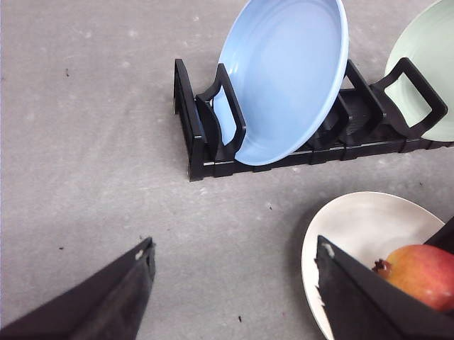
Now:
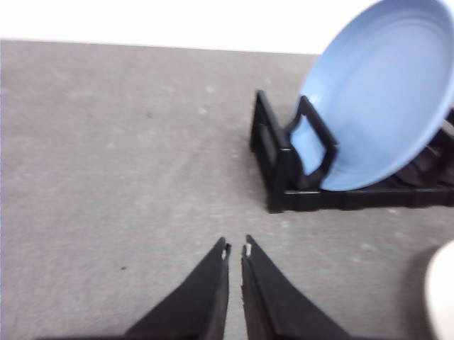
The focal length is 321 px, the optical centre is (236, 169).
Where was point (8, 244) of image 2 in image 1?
out of view
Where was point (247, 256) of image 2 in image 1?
on the gripper
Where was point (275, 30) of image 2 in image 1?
out of view
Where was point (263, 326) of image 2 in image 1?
on the gripper
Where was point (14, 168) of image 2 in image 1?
out of view
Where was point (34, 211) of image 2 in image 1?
out of view
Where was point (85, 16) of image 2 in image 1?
out of view
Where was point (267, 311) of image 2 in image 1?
on the gripper
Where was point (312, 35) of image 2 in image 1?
out of view
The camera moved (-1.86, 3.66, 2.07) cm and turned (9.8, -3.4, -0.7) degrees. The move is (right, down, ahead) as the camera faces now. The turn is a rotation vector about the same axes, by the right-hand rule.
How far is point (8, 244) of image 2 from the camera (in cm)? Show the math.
Same point in image 1: out of view, so can't triangulate
Estimated depth: about 29.0 cm
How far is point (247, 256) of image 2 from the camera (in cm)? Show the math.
Same point in image 1: it moves with the camera, so can't triangulate
Estimated depth: about 10.9 cm
